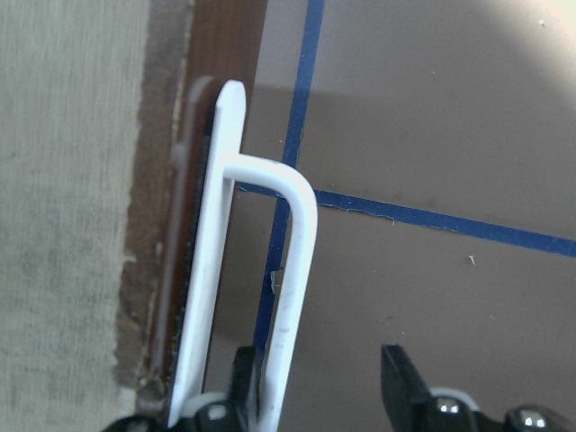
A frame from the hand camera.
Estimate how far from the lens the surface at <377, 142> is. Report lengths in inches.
10.0 in or so.
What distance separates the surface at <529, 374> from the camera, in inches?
10.0 in or so.
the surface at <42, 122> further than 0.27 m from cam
nope
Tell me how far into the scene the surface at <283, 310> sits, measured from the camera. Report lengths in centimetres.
It's 12.8 cm away.
